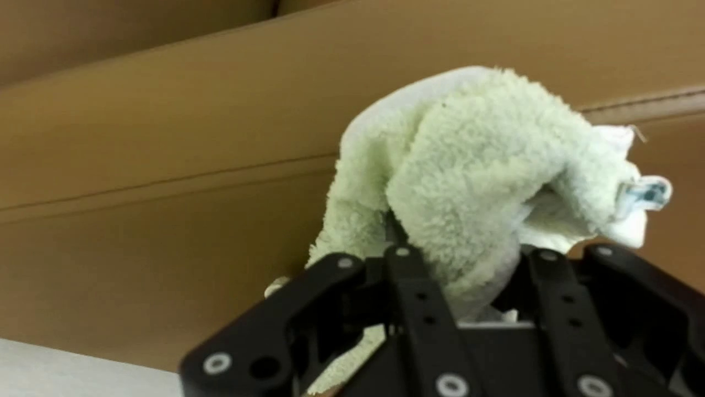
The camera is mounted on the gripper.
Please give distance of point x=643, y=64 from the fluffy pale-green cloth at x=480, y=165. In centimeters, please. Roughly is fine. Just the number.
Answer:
7
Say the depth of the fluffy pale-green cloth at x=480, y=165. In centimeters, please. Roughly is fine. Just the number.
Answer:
12
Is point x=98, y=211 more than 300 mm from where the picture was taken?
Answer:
no
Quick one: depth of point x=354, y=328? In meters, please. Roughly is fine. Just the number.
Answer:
0.13
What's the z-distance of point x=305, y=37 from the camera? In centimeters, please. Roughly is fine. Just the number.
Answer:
18
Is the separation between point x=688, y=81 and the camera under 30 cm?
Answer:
yes
